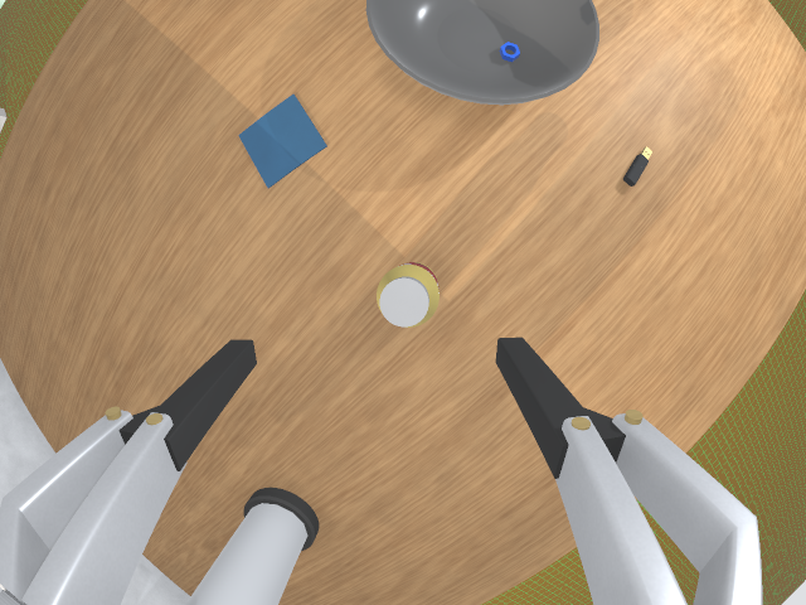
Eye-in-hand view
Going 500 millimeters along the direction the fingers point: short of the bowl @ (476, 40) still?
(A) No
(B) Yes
A
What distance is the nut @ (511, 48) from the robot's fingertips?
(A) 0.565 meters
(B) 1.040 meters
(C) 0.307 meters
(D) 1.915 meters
C
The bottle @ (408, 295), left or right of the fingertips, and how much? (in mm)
Right by 15 millimeters
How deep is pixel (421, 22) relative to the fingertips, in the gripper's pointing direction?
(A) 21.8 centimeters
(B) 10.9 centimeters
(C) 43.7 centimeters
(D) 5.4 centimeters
A
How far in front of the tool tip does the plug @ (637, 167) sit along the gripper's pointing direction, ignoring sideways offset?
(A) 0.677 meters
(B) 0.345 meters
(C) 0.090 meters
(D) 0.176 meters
D
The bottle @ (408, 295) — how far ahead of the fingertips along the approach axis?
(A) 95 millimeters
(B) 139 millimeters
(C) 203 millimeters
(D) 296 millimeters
A
